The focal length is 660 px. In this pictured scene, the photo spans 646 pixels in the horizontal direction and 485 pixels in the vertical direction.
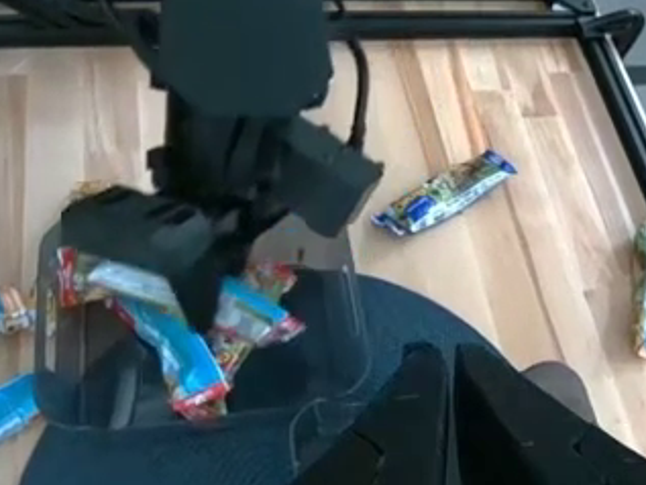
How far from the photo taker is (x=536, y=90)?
0.650 m

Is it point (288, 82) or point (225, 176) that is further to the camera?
point (225, 176)

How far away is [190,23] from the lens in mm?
247

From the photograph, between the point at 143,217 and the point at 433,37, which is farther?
the point at 433,37

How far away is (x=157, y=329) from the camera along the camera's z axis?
45.6 cm

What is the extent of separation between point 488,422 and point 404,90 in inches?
22.81

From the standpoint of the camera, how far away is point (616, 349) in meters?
0.523

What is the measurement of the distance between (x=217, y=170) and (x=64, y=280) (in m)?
0.195

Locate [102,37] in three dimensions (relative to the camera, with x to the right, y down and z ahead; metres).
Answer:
(-0.189, -0.178, 0.611)

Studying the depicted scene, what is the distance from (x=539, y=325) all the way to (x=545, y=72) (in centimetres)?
28.2

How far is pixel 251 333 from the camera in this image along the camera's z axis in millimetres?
456

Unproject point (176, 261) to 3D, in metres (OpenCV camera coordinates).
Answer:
(-0.061, 0.008, 0.294)

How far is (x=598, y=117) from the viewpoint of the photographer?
64.2 cm

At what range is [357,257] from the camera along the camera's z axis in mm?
542

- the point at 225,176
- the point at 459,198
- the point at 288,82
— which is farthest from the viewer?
the point at 459,198

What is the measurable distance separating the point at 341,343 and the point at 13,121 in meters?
0.324

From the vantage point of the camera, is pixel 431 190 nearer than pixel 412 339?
No

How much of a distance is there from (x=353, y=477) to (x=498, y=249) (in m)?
0.517

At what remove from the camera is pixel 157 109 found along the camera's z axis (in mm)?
592

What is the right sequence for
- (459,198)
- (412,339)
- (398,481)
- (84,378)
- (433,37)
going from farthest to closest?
(433,37)
(459,198)
(412,339)
(84,378)
(398,481)

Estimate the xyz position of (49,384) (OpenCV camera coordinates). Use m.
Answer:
(-0.176, 0.093, 0.454)

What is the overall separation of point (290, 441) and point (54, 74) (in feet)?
1.221

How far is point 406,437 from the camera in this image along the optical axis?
0.071m
